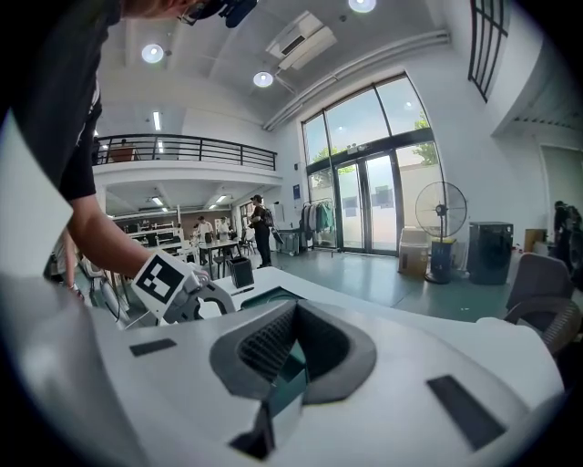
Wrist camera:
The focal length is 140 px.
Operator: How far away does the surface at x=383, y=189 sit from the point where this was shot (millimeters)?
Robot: 2861 millimeters
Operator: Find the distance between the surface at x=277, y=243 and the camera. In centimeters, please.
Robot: 470.6 centimeters
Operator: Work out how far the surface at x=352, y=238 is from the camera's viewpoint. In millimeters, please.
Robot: 3614 millimeters
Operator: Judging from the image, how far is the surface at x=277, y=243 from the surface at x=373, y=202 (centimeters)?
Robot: 323.3 centimeters
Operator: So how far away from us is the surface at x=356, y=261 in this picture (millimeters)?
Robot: 3010 millimeters
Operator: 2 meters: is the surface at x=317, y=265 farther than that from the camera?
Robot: yes
